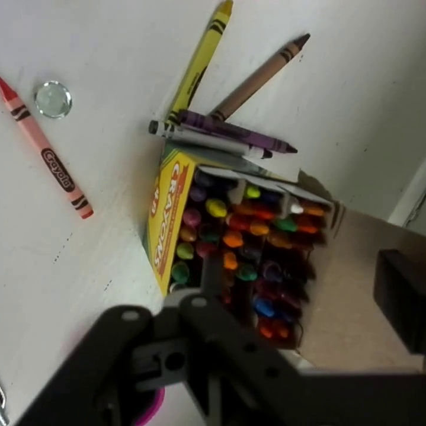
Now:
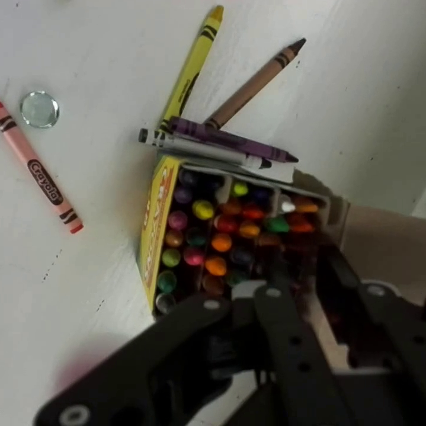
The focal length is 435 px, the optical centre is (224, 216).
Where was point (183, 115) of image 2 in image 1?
[191, 106]
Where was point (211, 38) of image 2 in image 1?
[220, 32]
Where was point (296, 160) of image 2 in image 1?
[295, 151]
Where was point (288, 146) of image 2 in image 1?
[288, 136]
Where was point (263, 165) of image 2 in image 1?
[264, 155]
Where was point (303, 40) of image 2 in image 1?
[307, 36]
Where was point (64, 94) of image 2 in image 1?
[77, 84]
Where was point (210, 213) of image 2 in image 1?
[223, 212]
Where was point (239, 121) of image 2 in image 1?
[243, 112]
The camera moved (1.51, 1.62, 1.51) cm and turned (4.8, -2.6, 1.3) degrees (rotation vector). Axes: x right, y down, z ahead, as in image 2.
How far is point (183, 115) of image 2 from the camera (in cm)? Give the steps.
Same point in image 1: (191, 106)
Lens distortion: small
Without the rotation = (191, 106) rotated by (-4.8, 2.6, -1.3) degrees = (209, 145)
Shift in y = 145 - 115 = 30 px
Pixels from centre = 145 - 216 = -71 px
Depth = (focal length · move down - pixels from centre · move ahead) / shift = (435 · 1.62 - (-71) · 1.51) / 30 = (704.7 - (-107.21)) / 30 = 811.91 / 30 = 27.1 cm
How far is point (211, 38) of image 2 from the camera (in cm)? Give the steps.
Same point in image 1: (220, 32)
Lens distortion: small
Without the rotation = (220, 32) rotated by (-4.8, 2.6, -1.3) degrees = (236, 73)
Shift in y = 73 - 38 = 35 px
Pixels from centre = 73 - 216 = -143 px
Depth = (focal length · move down - pixels from centre · move ahead) / shift = (435 · 1.62 - (-143) · 1.51) / 35 = (704.7 - (-215.93)) / 35 = 920.63 / 35 = 26.3 cm
